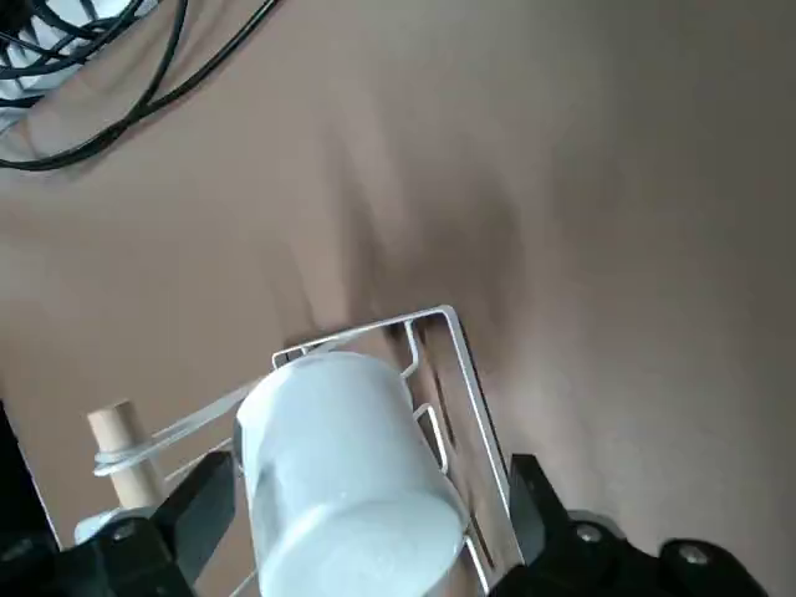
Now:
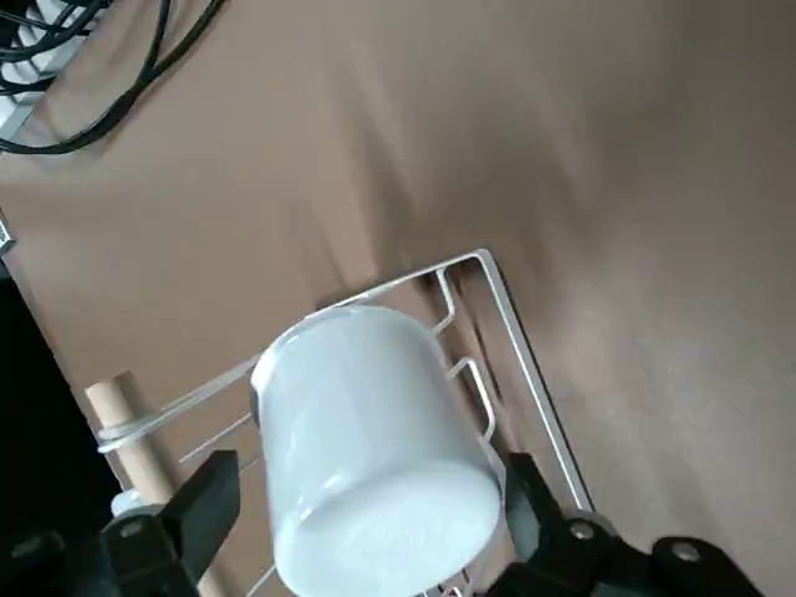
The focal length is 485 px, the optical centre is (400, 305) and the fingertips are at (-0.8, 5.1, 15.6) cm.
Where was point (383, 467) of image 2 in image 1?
[366, 498]
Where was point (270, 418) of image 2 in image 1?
[256, 453]
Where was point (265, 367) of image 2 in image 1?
[255, 405]
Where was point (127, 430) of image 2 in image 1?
[124, 456]
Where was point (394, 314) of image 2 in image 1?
[367, 360]
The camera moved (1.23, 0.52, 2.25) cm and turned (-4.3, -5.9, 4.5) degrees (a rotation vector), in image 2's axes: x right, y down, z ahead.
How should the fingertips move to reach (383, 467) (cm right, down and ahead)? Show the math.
Match in image 1: (366, 498)
Lens distortion: small
Corrected for the turn = (366, 498) rotated by (4.3, 5.9, -4.5) degrees = (430, 457)
Disparity in x = 430 - 383 = 47 px
Pixels from centre = 430 - 400 = 30 px
Depth = (focal length * move right - pixels from centre * move ahead) / disparity = (485 * 1.23 - 30 * 2.25) / 47 = (596.55 - 67.5) / 47 = 529.05 / 47 = 11.3 cm
Right of the camera = (x - centre x) * depth / focal length = (383 - 400) * 11.3 / 485 = -0.4 cm
Down from the camera = (y - centre y) * depth / focal length = (467 - 305) * 11.3 / 485 = 3.8 cm
From the fingertips = (right, down, depth) - fingertips = (-0.4, 3.8, 11.3) - (-0.8, 5.1, 15.6) = (0.4, -1.3, -4.3) cm
Between the fingers? maybe
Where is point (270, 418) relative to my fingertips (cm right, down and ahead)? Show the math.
Match in image 1: (256, 453)
Lens distortion: small
Corrected for the turn = (256, 453) rotated by (4.3, 5.9, -4.5) degrees = (321, 419)
Disparity in x = 321 - 270 = 51 px
Pixels from centre = 321 - 400 = -79 px
Depth = (focal length * move right - pixels from centre * move ahead) / disparity = (485 * 1.23 - (-79) * 2.25) / 51 = (596.55 - (-177.75)) / 51 = 774.3 / 51 = 15.2 cm
Right of the camera = (x - centre x) * depth / focal length = (270 - 400) * 15.2 / 485 = -4.1 cm
Down from the camera = (y - centre y) * depth / focal length = (418 - 305) * 15.2 / 485 = 3.5 cm
From the fingertips = (right, down, depth) - fingertips = (-4.1, 3.5, 15.2) - (-0.8, 5.1, 15.6) = (-3.3, -1.6, -0.4) cm
Between the fingers? maybe
